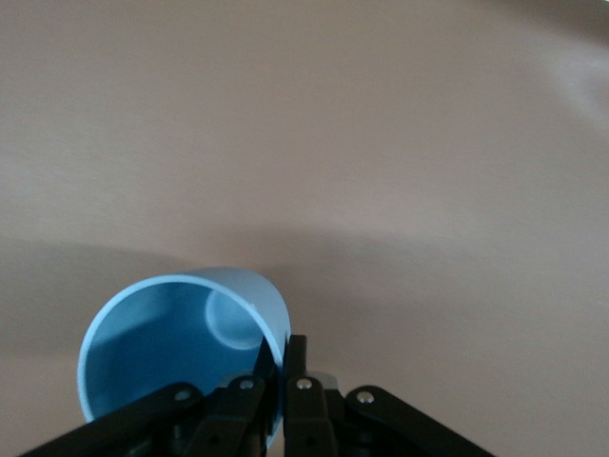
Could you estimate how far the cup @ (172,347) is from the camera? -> ~20.1 cm.
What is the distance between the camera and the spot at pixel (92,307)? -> ~26.3 cm.
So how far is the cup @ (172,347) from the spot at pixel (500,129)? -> ~34.2 cm.
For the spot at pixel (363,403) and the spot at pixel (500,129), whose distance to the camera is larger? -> The spot at pixel (500,129).
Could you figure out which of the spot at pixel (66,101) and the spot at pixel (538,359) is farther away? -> The spot at pixel (538,359).
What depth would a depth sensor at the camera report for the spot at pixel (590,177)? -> ~38.4 cm.
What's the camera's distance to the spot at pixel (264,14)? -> ~29.0 cm.
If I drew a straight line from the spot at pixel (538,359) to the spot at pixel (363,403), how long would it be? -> ~34.9 cm.
